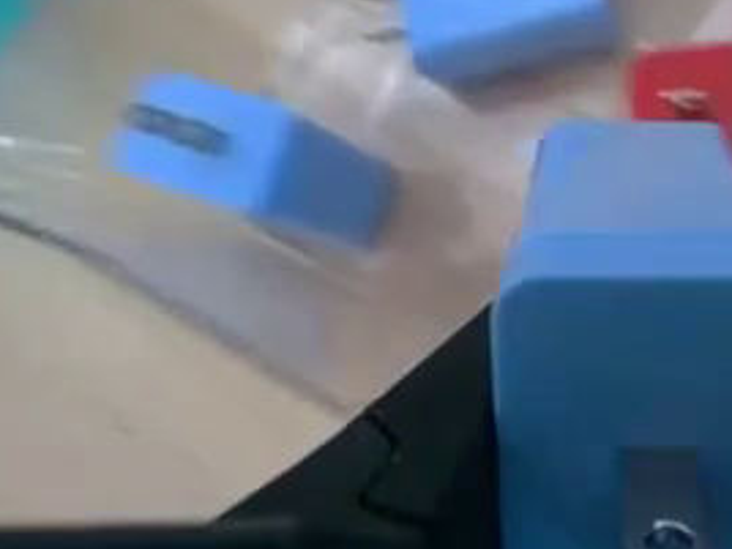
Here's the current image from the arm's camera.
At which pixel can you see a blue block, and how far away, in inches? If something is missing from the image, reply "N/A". (654, 383), 2.7 inches
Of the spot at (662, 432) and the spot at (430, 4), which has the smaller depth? The spot at (662, 432), it seems.
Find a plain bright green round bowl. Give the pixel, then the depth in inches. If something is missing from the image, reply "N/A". N/A
